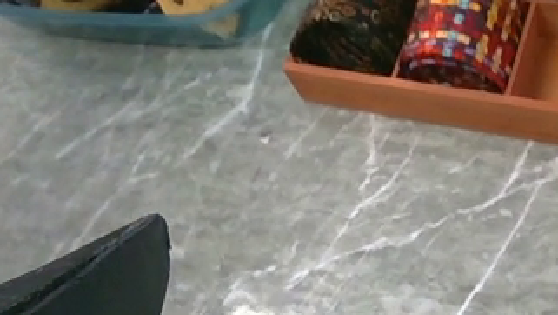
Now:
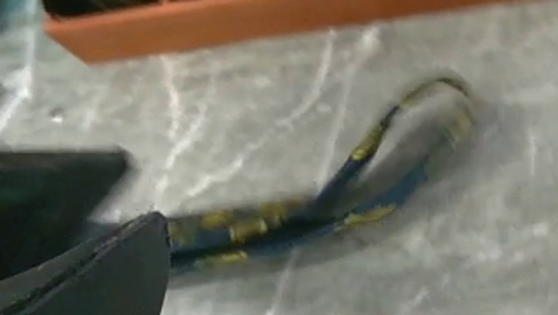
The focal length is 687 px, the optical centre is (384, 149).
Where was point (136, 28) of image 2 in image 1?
[360, 88]
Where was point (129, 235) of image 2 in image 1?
on the gripper
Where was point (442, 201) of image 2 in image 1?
out of view
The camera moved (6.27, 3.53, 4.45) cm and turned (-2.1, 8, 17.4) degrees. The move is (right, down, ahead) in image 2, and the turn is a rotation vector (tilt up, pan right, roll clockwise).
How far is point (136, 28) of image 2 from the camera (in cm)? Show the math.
Match in image 1: (360, 88)
Lens distortion: small
With the camera's turn undone = (360, 88) rotated by (2.1, -8, -17.4) degrees = (243, 87)
Disparity in x = 243 - 136 = 107 px
Pixels from centre = 243 - 384 = -141 px
Depth = (focal length * move right - pixels from centre * move ahead) / disparity = (687 * 6.27 - (-141) * 4.45) / 107 = (4307.49 - (-627.45)) / 107 = 4934.94 / 107 = 46.1 cm
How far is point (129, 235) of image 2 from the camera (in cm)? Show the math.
Match in image 1: it moves with the camera, so can't triangulate
Depth ~ 13.1 cm
